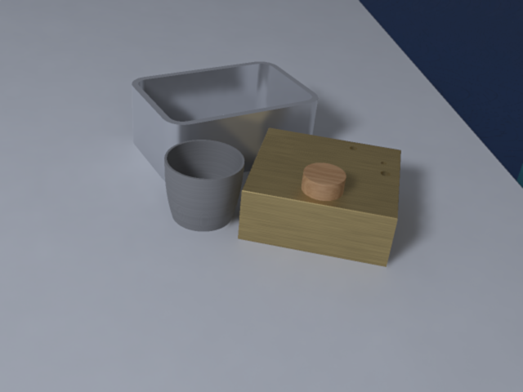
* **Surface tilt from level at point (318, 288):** 0 deg
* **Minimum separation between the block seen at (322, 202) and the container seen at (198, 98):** 0.5 cm
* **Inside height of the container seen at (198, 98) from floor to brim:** 5.1 cm
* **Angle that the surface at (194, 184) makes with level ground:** 89 deg
